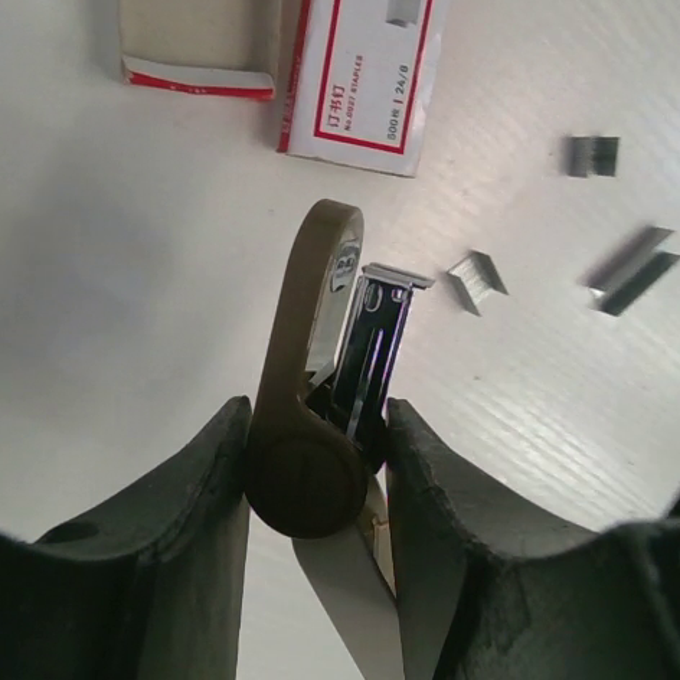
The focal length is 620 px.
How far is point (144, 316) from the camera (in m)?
0.171
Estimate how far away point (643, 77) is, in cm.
20.8
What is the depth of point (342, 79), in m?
0.159
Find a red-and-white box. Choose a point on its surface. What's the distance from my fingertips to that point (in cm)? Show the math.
Where the fingertips would meet: pixel (319, 411), depth ≈ 14.9 cm
Red-and-white box: pixel (366, 49), depth ≈ 15.9 cm
Ahead = object depth - fingertip depth = 15.9 - 14.9 = 1.0 cm
Right of the fingertips ≈ 1.2 cm
Down from the fingertips ≈ -9.2 cm
Total distance = √(ahead² + right² + down²) = √(1.0² + 1.2² + (-9.2)²) = 9.3 cm
